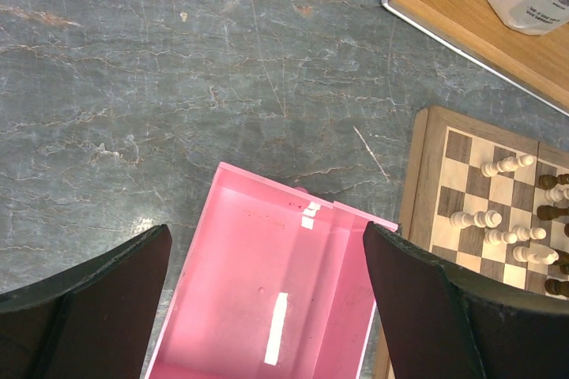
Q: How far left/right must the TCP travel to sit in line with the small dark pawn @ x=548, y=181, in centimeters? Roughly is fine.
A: right by 30
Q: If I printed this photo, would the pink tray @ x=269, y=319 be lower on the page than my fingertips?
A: yes
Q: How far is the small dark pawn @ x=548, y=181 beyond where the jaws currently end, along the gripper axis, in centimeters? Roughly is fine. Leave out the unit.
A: 16
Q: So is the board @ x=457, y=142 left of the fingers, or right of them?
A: right
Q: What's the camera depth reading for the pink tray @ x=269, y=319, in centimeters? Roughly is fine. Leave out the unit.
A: 31
